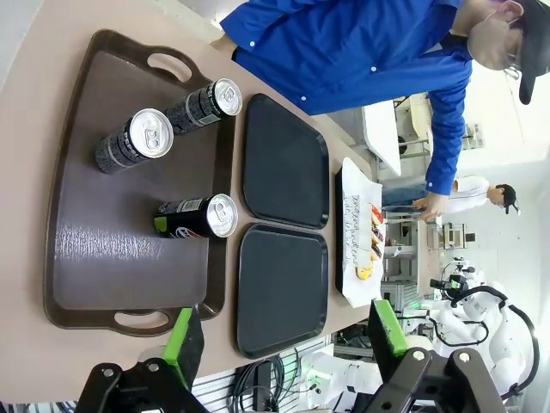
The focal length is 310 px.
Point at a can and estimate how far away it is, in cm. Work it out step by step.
Location: (209, 217)
Endpoints: (195, 199), (195, 237)
Apparent size = 237 - 199 = 38 px
Real size ≈ 4.6 cm
Depth = focal length × real size / apparent size = 310 × 4.6 / 38 = 37.5 cm
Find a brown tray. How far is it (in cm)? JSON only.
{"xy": [109, 266], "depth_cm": 36.1}
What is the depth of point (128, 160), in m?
0.310
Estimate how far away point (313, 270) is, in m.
0.768
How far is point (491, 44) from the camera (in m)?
0.509
